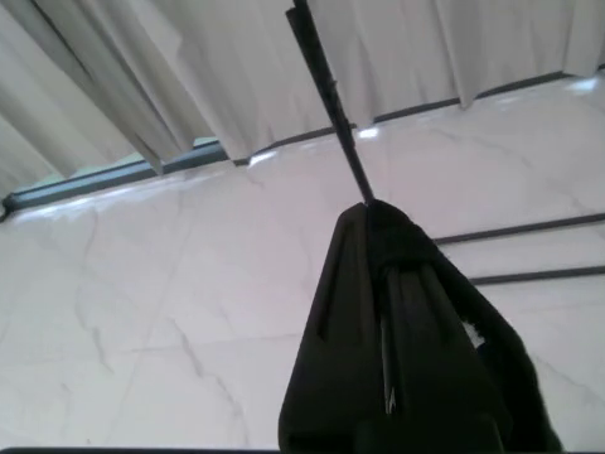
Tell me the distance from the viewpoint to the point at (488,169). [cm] 127.5
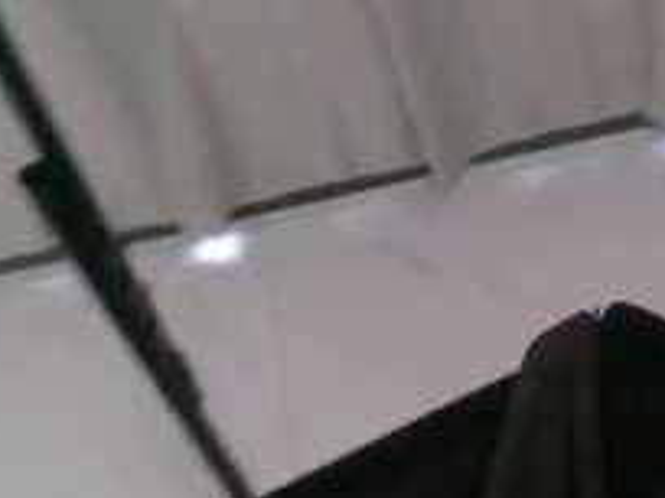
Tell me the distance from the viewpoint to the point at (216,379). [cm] 157.6
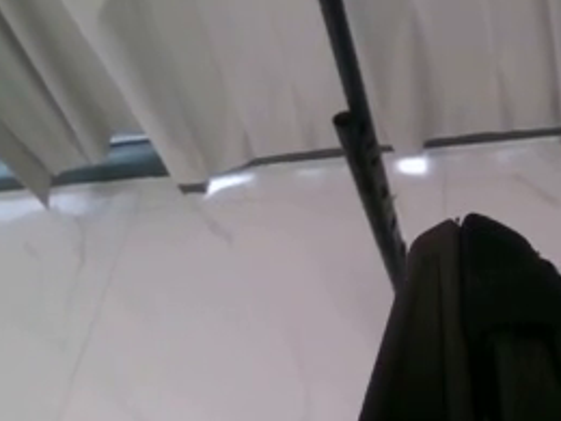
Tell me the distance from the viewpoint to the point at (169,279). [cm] 167.0
